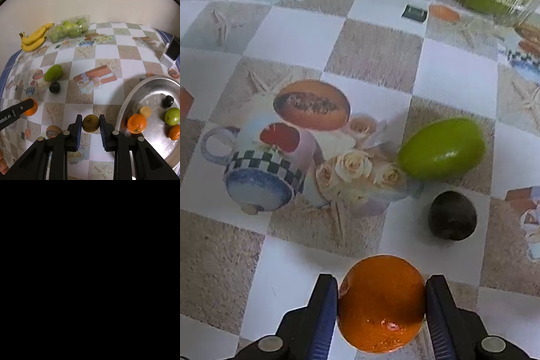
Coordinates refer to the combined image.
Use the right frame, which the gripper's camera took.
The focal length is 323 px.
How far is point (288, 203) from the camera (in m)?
0.186
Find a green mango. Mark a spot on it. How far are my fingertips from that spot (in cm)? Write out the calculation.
Where the fingertips would meet: pixel (376, 281), depth ≈ 13.1 cm
Green mango: pixel (441, 149), depth ≈ 17.8 cm
Forward = object depth − fingertip depth = 17.8 − 13.1 = 4.7 cm
Right of the fingertips ≈ 3.6 cm
Down from the fingertips ≈ -6.2 cm
Straight-line distance = √(forward² + right² + down²) = √(4.7² + 3.6² + (-6.2)²) = 8.6 cm
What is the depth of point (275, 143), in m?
0.196
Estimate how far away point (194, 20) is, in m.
0.219
